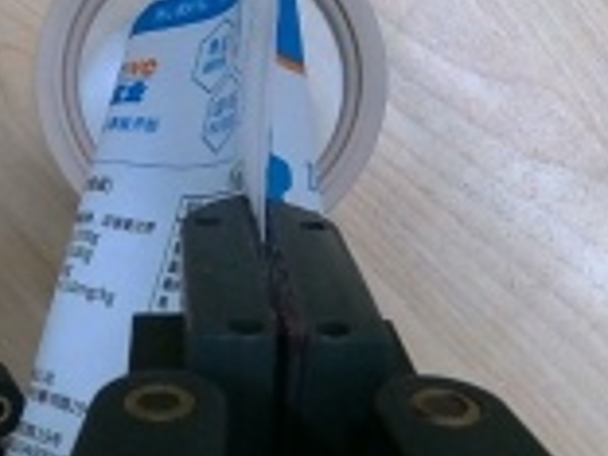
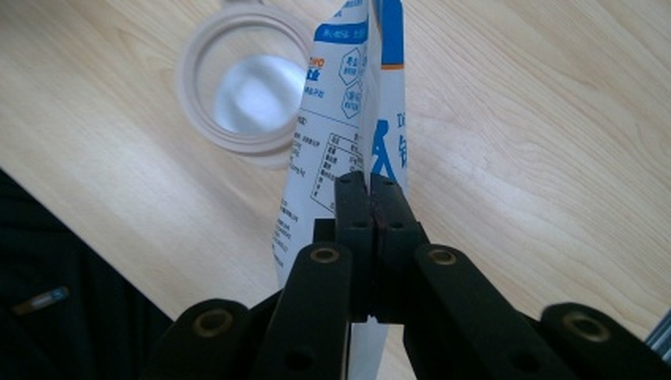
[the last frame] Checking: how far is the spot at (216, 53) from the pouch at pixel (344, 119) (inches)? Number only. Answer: 4.1
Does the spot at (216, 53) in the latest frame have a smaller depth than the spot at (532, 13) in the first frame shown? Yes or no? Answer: Yes.
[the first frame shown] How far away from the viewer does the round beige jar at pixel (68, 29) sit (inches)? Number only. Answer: 7.2
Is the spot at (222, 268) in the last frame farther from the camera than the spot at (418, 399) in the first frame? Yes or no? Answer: Yes.
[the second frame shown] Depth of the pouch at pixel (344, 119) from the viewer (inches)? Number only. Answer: 5.3
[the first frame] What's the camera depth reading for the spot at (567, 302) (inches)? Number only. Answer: 11.9
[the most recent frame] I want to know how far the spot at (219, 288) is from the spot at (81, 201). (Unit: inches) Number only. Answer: 5.0
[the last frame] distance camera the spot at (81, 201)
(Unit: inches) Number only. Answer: 10.4
